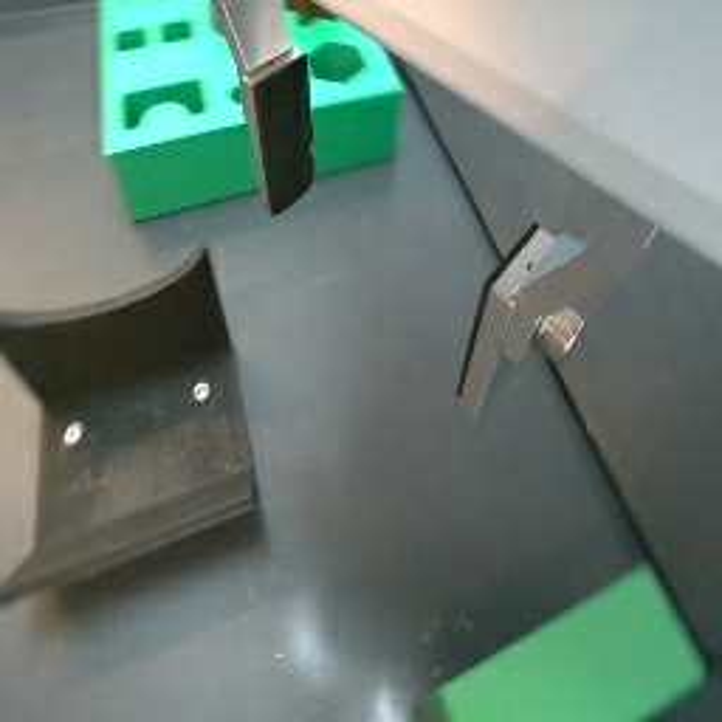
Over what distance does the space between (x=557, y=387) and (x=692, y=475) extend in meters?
0.083

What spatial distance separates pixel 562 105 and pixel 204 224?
32.9cm

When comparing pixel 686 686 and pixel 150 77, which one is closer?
pixel 686 686

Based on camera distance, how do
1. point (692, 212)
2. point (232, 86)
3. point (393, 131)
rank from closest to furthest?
point (692, 212), point (232, 86), point (393, 131)

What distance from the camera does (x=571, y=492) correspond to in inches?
10.43

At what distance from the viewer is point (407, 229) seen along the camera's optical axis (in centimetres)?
35.7

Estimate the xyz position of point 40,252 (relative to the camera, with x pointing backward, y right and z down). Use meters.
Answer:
(-0.337, -0.242, -0.063)

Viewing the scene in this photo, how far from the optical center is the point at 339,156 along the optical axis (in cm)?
37.8

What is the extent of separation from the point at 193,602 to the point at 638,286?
29.1 centimetres

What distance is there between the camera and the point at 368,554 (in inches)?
9.69

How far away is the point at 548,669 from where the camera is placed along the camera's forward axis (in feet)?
0.559

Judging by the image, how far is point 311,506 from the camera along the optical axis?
257 mm

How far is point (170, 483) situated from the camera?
253 millimetres

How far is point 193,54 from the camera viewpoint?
370 millimetres

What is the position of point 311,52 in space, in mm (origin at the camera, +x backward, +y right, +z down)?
(-378, -36, -201)

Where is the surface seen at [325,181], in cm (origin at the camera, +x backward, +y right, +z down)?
(-38.0, -2.3, -11.6)

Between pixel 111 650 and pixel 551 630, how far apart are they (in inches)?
8.28

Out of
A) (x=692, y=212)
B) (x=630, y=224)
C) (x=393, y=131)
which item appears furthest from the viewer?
(x=393, y=131)

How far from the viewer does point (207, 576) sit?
9.40 inches

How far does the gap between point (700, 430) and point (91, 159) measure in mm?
473

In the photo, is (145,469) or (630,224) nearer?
(630,224)

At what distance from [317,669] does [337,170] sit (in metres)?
0.293

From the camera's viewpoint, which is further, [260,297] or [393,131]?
[393,131]
